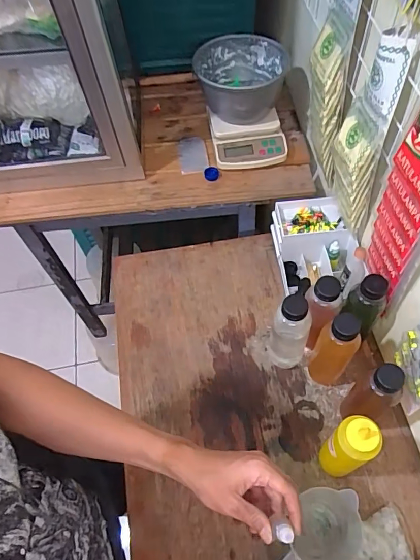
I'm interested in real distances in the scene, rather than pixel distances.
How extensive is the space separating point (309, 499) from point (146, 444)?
1.093 feet

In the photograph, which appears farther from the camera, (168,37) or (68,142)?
(168,37)

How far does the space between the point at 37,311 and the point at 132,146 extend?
1.129m

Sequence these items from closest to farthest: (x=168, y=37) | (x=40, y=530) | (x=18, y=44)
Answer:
(x=40, y=530), (x=18, y=44), (x=168, y=37)

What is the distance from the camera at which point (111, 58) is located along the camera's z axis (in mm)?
781

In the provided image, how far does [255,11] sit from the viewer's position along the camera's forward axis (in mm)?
1111

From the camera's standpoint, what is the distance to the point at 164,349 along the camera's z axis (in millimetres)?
785

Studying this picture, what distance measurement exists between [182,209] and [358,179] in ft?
1.272

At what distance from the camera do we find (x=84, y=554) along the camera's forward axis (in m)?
0.410

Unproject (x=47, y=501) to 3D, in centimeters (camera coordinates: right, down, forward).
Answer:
(-15.9, 22.2, 39.8)

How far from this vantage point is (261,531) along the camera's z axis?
413mm

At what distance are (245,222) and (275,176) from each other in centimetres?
13.4

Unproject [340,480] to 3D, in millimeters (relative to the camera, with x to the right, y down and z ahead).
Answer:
(218, 334, 630)

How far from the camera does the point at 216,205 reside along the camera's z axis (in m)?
0.897

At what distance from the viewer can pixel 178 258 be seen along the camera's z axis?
0.905 meters

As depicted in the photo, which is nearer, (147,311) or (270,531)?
(270,531)

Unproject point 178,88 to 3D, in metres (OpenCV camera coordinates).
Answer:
(-0.074, -0.474, 1.088)

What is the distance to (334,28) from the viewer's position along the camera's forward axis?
0.704m

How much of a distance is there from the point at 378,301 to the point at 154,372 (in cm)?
41.9

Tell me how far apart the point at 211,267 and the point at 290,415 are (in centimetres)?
35.9

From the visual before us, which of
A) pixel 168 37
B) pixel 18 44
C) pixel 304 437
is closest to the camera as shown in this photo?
pixel 304 437

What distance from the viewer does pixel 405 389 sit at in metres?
0.569

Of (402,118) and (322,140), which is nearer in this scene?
(402,118)
